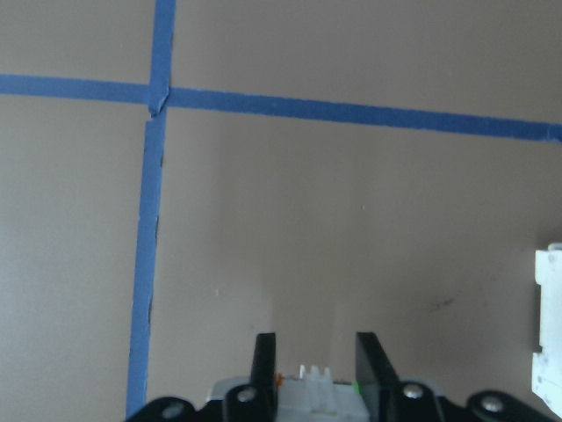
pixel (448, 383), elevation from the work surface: 0 mm
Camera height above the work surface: 206 mm
